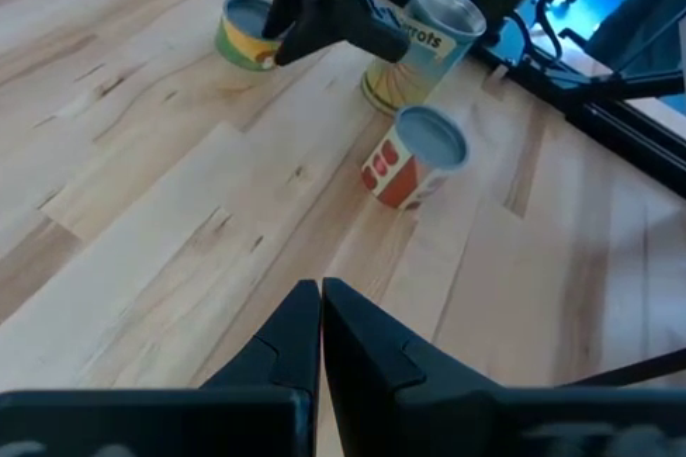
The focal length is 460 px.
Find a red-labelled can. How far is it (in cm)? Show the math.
Location: (421, 152)
Opposite edges: (374, 195), (450, 119)
Size in pixels = √((450 - 374)² + (195 - 119)²) = 107 px
Physical size ≈ 8.3 cm
Distance = focal length × physical size / size in pixels = 460 × 8.3 / 107 = 35.7 cm
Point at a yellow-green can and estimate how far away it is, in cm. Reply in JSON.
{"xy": [246, 48], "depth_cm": 39.2}
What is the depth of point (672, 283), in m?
0.43
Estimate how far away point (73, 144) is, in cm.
30.9
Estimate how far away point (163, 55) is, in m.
0.38
